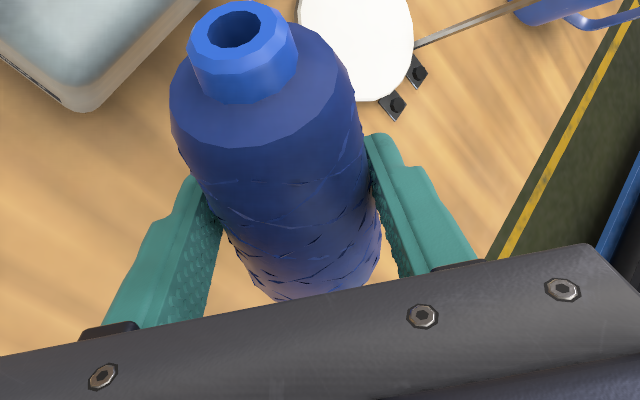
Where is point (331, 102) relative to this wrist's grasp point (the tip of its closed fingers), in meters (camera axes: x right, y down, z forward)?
(0.014, -0.013, -0.062)

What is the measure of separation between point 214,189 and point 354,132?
0.04 meters

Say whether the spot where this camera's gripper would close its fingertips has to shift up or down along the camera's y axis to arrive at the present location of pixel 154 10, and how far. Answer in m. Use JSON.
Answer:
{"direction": "up", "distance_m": 0.056}

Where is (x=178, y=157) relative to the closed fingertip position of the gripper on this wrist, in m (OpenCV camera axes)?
(-0.068, -0.014, 0.069)

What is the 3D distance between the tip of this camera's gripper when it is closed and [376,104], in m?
0.15

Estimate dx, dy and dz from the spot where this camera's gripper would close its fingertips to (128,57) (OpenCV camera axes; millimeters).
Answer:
(-63, -45, 0)

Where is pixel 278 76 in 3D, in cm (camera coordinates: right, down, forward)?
(-0.9, -2.7, 8.5)

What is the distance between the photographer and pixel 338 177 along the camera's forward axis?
10.4 centimetres

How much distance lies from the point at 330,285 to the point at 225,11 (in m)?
0.10

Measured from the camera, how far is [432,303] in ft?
0.20

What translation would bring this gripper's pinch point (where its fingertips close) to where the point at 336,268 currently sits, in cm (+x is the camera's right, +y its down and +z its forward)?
(1.7, 3.4, -1.0)

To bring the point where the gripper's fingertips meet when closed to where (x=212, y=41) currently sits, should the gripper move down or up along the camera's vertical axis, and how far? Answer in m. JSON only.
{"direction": "up", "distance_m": 0.025}

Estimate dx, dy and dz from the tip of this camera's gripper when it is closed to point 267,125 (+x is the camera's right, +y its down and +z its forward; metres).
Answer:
(-0.001, -0.007, -0.066)

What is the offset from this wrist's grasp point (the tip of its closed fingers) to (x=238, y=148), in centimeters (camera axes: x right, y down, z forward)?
(-0.7, -0.2, -6.6)

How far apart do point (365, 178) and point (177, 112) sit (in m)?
0.06

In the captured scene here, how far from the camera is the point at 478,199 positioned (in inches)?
13.59

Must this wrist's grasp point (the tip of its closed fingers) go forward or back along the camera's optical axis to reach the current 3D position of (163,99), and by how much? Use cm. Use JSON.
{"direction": "forward", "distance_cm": 6.3}

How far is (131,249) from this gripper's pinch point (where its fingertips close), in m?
0.11

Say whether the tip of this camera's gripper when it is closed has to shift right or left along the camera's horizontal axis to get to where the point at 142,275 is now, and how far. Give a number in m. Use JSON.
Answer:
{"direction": "left", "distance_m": 0.035}

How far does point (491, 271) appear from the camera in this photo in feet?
0.21
